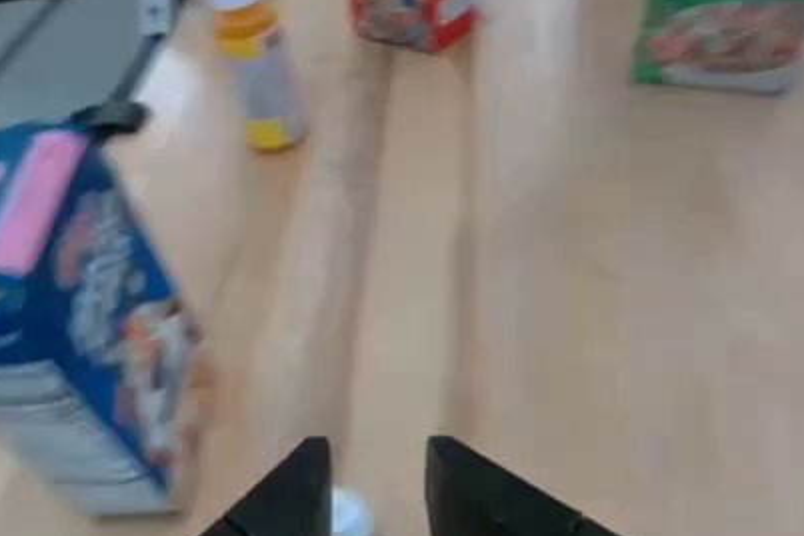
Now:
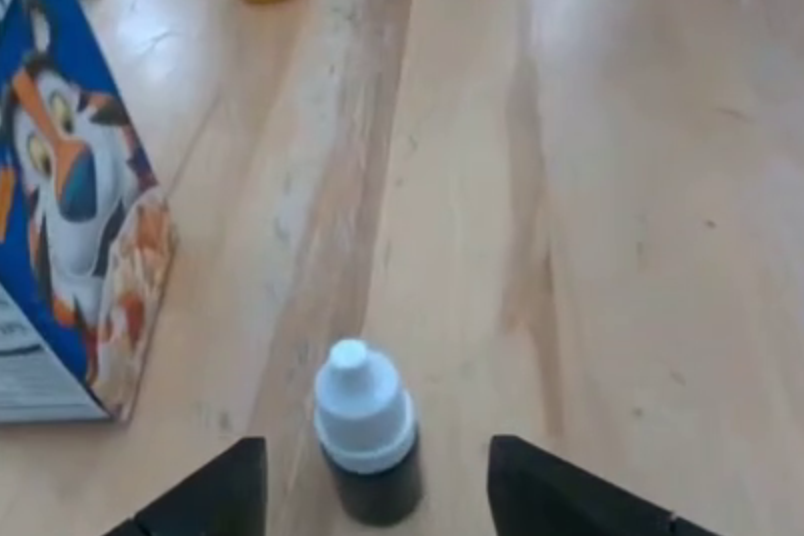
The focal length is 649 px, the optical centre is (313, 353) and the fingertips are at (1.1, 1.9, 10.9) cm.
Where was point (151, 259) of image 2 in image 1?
[201, 394]
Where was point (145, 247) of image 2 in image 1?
[197, 387]
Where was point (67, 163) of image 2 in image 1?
[153, 356]
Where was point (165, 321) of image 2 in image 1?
[211, 437]
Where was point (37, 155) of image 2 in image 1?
[137, 361]
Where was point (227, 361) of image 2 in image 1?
[254, 468]
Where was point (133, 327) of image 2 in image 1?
[191, 448]
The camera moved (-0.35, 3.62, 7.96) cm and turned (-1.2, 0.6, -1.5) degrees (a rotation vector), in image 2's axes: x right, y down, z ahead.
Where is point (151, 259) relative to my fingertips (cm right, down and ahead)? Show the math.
Same point in image 1: (201, 394)
Lens distortion: small
Without the rotation = (201, 394) rotated by (1.2, -0.6, 1.5) degrees = (193, 377)
Parallax in y = 377 − 259 = 118 px
Pixels from centre = 377 − 353 = 24 px
Depth = (focal length × move down − pixels from centre × move ahead) ÷ parallax = (649 × 3.62 − 24 × 7.96) ÷ 118 = (2349.38 − 191.04) ÷ 118 = 2158.34 ÷ 118 = 18.3 cm
Right of the camera = (x − centre x) × depth ÷ focal length = (151 − 313) × 18.3 ÷ 649 = -4.6 cm
Down from the camera = (y − centre y) × depth ÷ focal length = (259 − 353) × 18.3 ÷ 649 = -2.7 cm
Offset = (right, down, depth) − fingertips = (-4.6, -2.7, 18.3) − (1.1, 1.9, 10.9) = (-5.7, -4.6, 7.4) cm
Between the fingers? no
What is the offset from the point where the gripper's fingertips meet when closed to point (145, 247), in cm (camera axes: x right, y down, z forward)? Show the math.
Same point in image 1: (197, 387)
Lens distortion: small
Without the rotation = (197, 387) rotated by (1.2, -0.6, 1.5) degrees = (189, 370)
Parallax in y = 370 − 247 = 123 px
Pixels from centre = 370 − 353 = 17 px
Depth = (focal length × move down − pixels from centre × move ahead) ÷ parallax = (649 × 3.62 − 17 × 7.96) ÷ 123 = (2349.38 − 135.32) ÷ 123 = 2214.06 ÷ 123 = 18.0 cm
Right of the camera = (x − centre x) × depth ÷ focal length = (145 − 313) × 18.0 ÷ 649 = -4.7 cm
Down from the camera = (y − centre y) × depth ÷ focal length = (247 − 353) × 18.0 ÷ 649 = -2.9 cm
Offset = (right, down, depth) − fingertips = (-4.7, -2.9, 18.0) − (1.1, 1.9, 10.9) = (-5.8, -4.8, 7.1) cm
Between the fingers? no
